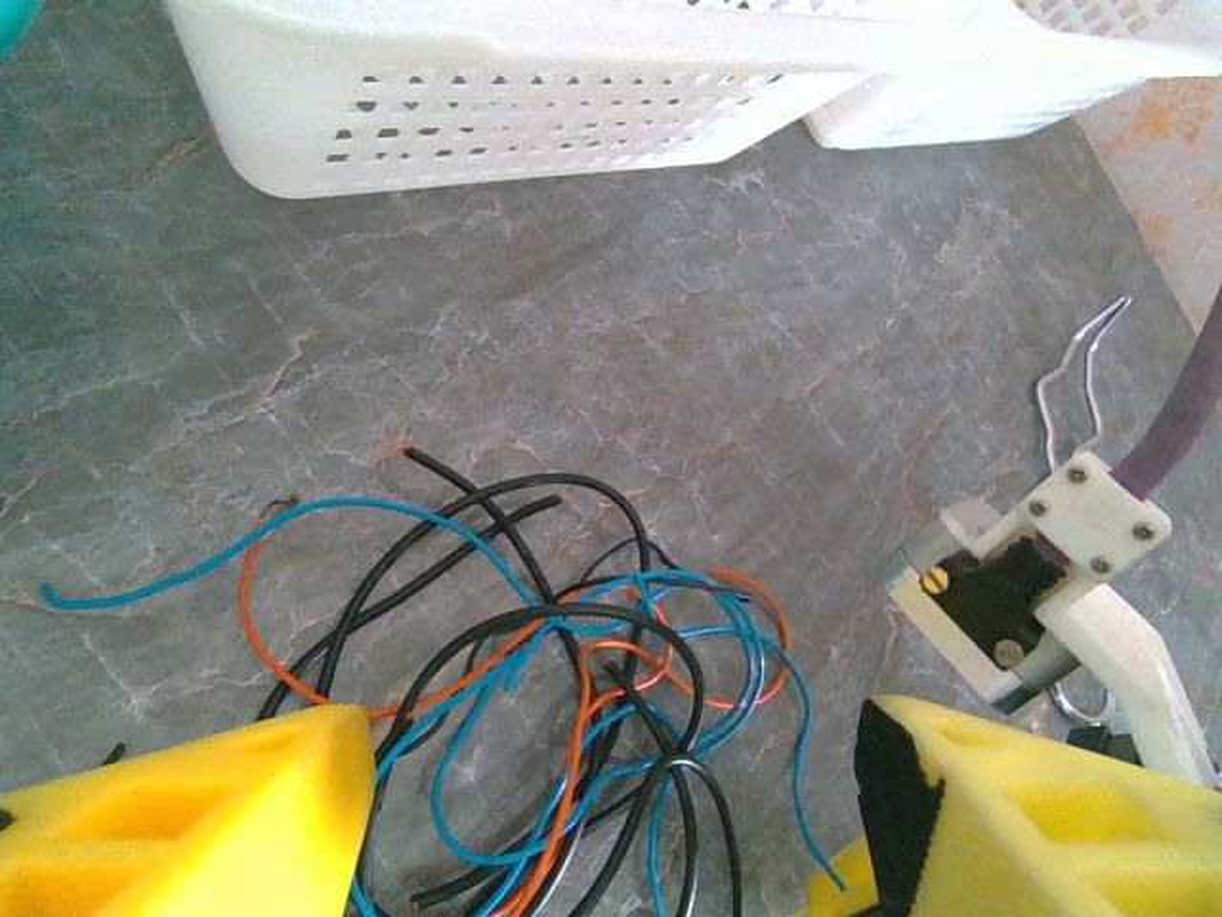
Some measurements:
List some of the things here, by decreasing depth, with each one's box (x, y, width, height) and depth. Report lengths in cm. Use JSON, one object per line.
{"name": "white plastic basket", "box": [806, 0, 416, 149], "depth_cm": 33.6}
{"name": "black wire", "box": [605, 663, 94, 254], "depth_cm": 20.7}
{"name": "black wire", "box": [403, 447, 233, 449], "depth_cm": 20.6}
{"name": "black wire", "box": [569, 755, 174, 162], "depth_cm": 20.2}
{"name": "black wire", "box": [317, 449, 233, 246], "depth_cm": 18.8}
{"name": "black wire", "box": [325, 472, 326, 204], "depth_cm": 18.8}
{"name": "black wire", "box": [523, 818, 65, 99], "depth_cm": 18.6}
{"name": "black wire", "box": [411, 577, 343, 332], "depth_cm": 18.1}
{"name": "black wire", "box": [256, 495, 307, 225], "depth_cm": 17.8}
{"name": "white plastic basket", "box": [168, 0, 876, 197], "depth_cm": 16.1}

